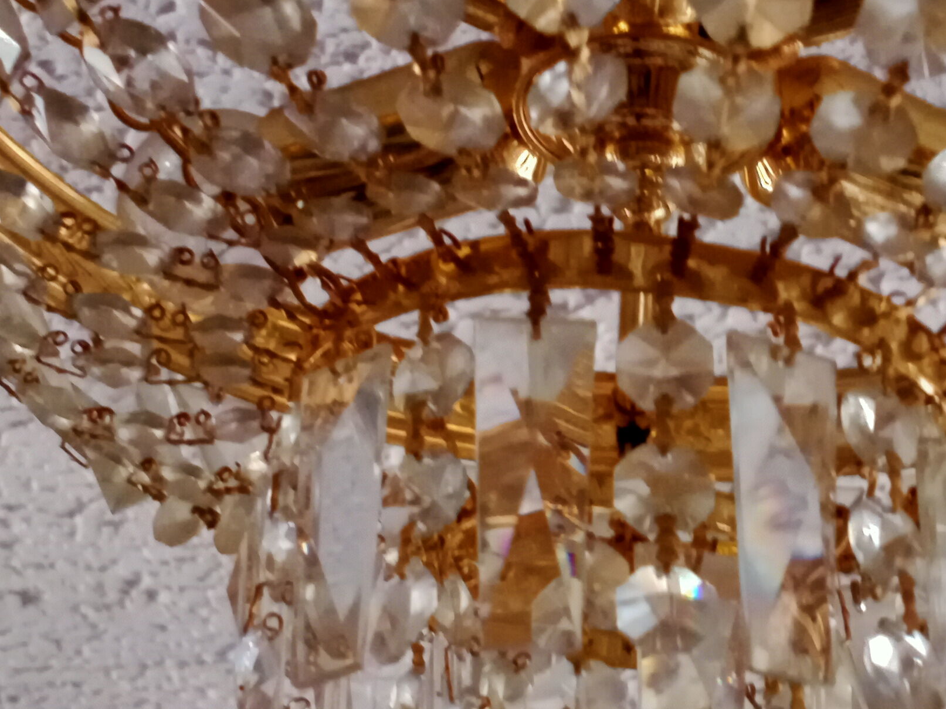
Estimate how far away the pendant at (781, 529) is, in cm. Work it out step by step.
Opposite edges: (770, 340), (784, 679)
Real size ≈ 4.8 cm
Size in the image = √((784 - 770)² + (679 - 340)²) = 339 px
Focal length ≈ 1940 px
Depth = focal length × real size / size in the image = 1940 × 4.8 / 339 = 27.5 cm
